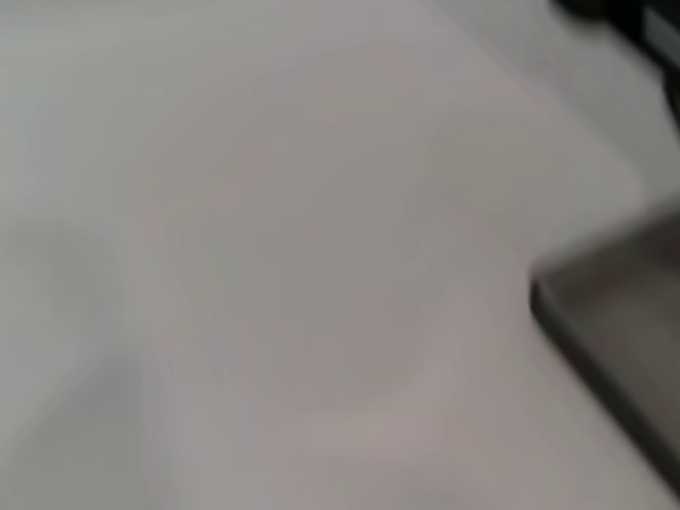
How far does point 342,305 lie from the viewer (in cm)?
34.8

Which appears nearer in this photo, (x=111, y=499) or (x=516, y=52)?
(x=111, y=499)

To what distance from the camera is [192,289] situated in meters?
0.354

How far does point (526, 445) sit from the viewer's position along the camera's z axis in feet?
1.037

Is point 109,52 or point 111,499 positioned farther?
point 109,52

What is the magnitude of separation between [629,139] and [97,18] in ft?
0.635

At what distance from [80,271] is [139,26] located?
0.111 m

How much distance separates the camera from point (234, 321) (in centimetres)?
34.6

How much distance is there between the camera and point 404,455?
1.039ft

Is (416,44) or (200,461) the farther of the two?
(416,44)

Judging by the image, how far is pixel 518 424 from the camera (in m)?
0.320

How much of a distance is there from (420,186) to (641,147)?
0.073 metres

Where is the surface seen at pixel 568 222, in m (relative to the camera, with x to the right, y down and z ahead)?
(0.070, -0.010, 0.362)

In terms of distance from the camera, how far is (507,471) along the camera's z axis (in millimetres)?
312

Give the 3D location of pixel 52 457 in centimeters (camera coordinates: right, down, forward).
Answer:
(-7.4, 5.2, 32.1)

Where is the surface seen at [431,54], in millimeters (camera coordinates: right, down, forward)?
(32, -70, 413)

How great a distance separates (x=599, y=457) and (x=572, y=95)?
0.445 feet

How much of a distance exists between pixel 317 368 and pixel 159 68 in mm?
137

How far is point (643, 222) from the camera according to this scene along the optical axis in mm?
355

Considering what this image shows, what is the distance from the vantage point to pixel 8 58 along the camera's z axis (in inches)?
16.60

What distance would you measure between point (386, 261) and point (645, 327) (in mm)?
78
